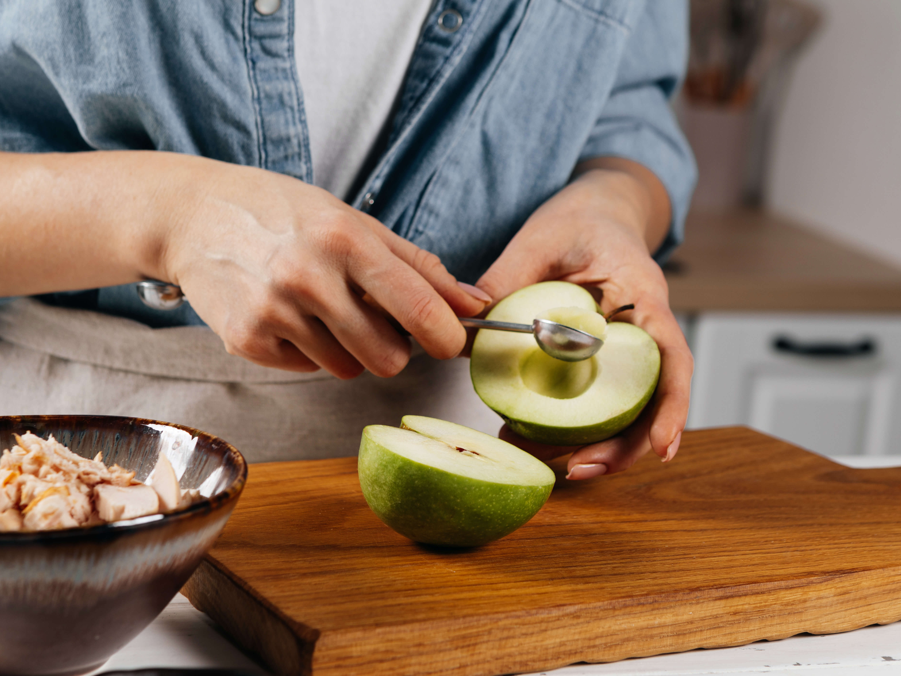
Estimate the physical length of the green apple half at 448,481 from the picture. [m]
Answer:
0.072 m
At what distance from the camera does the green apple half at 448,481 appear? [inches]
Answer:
22.1 in
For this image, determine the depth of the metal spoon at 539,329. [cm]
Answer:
62.2 cm
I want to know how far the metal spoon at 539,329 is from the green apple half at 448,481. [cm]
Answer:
9.4 cm
